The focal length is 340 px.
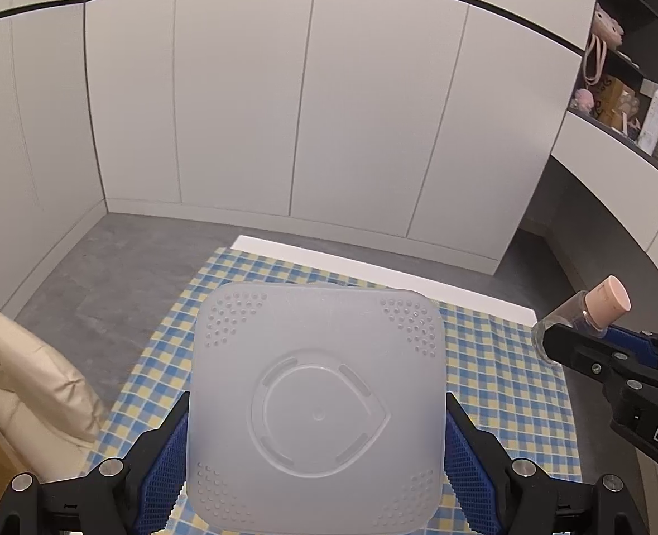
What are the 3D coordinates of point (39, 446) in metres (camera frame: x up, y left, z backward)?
(-0.215, 0.372, -0.273)

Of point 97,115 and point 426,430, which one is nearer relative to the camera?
point 426,430

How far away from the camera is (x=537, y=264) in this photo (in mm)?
1583

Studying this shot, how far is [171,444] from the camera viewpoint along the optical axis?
2.98 inches

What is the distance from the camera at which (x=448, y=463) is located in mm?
88

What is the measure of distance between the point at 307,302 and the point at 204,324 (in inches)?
1.29

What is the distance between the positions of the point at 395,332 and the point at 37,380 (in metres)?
0.38

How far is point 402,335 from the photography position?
102 mm

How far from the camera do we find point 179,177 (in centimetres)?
127.6

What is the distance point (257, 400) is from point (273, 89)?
1160mm

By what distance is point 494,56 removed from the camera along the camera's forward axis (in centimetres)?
87.1

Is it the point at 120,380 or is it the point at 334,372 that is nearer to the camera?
the point at 334,372

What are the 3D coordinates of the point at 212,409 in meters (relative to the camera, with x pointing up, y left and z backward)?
(-0.041, 0.034, -0.090)

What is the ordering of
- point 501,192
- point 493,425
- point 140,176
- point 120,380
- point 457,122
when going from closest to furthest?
point 493,425
point 120,380
point 457,122
point 501,192
point 140,176

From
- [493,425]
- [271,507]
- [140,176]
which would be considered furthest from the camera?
[140,176]

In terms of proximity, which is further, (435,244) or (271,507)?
(435,244)

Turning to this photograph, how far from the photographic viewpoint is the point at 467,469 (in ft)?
0.25

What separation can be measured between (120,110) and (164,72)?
262mm

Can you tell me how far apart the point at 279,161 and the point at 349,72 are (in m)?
0.42

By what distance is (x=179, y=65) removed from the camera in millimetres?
984

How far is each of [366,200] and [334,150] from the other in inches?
8.99

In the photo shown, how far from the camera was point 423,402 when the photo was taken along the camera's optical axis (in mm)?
95

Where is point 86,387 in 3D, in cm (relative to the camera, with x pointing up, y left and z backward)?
(-12.4, 26.6, -28.9)
